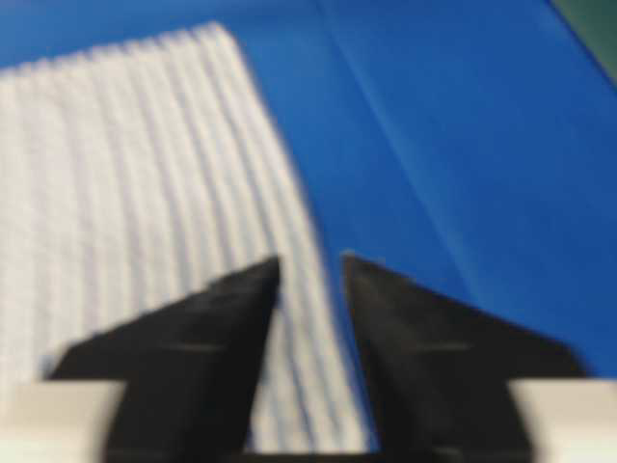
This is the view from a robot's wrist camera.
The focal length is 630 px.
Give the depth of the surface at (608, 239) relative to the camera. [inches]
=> about 14.5 in
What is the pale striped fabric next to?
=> A blue surface
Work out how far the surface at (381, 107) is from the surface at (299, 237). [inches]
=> about 4.9 in
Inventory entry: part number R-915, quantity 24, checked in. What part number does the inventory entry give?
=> The part number is R-915.
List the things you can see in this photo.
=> A pale striped cloth, a blue surface, a green patch in a corner and two dark gripper fingers.
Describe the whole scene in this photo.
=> The photo is a blurry close-up looking down past the two dark fingers of a gripper. Below them are a pale striped piece of fabric and a smooth blue surface. A bit of green shows in the top right corner.
